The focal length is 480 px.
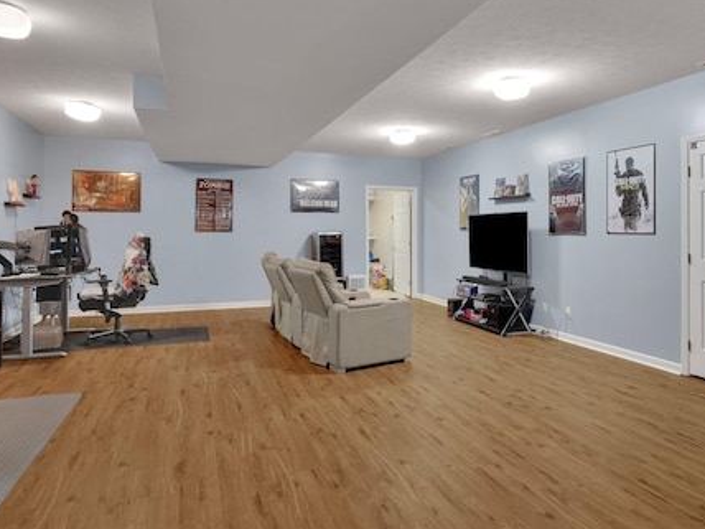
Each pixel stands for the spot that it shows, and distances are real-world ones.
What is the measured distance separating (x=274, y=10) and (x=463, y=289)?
5.33 meters

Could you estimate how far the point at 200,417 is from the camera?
11.3ft

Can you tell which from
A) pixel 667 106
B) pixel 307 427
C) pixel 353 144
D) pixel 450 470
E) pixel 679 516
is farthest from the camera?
pixel 353 144

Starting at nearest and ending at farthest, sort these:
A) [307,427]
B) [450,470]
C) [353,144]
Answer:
[450,470] < [307,427] < [353,144]

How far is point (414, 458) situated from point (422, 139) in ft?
16.9

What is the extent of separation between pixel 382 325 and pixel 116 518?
273 cm

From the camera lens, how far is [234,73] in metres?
3.39

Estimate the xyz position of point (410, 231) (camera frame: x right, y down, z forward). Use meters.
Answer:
(1.14, -0.65, 9.07)

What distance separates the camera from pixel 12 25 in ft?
9.90

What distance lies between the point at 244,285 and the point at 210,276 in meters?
0.57

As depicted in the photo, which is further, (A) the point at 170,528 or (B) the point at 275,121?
(B) the point at 275,121

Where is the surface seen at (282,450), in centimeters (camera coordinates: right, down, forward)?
(-40, 109, 291)

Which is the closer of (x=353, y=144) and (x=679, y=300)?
(x=679, y=300)

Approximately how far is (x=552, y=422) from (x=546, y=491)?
0.93 meters

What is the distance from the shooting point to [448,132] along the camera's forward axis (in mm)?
6431

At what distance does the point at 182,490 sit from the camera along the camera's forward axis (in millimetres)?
2495

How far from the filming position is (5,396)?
3921 mm

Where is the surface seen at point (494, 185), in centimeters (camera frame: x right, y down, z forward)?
(207, -115, 667)

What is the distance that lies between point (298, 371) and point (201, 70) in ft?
8.81

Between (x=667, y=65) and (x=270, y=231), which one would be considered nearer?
(x=667, y=65)

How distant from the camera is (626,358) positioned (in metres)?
4.70

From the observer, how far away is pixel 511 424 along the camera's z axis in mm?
3198

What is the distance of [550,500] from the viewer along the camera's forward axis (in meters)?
2.29
